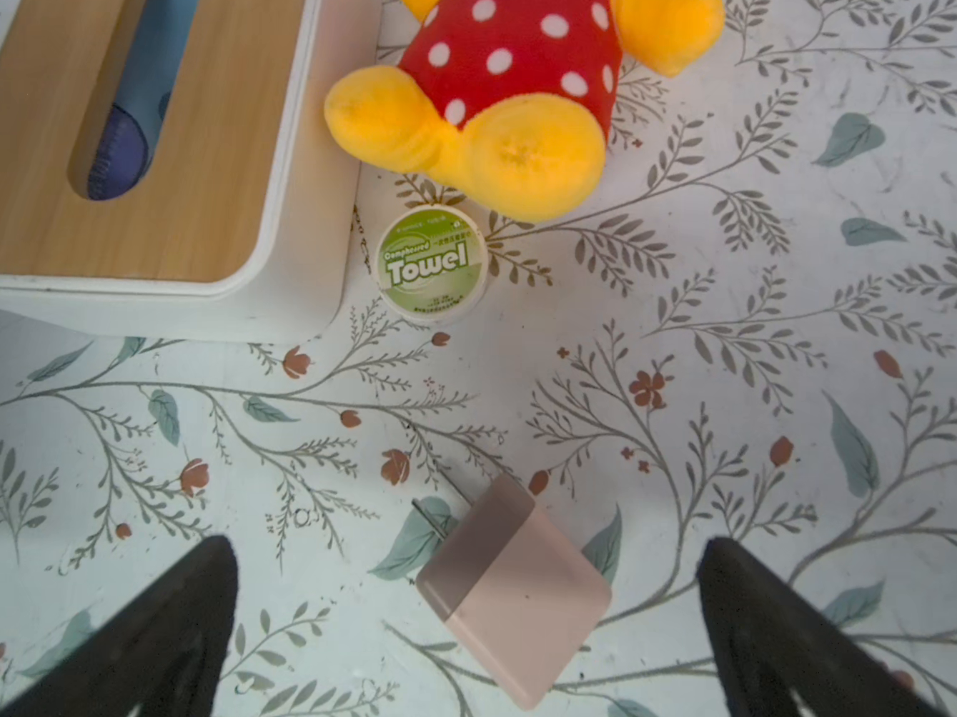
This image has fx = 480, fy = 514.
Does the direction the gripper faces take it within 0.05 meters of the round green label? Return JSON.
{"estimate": true}
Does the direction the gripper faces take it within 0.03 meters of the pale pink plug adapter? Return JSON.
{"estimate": false}
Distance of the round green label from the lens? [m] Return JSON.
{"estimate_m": 0.189}
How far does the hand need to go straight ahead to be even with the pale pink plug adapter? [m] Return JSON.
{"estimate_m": 0.027}
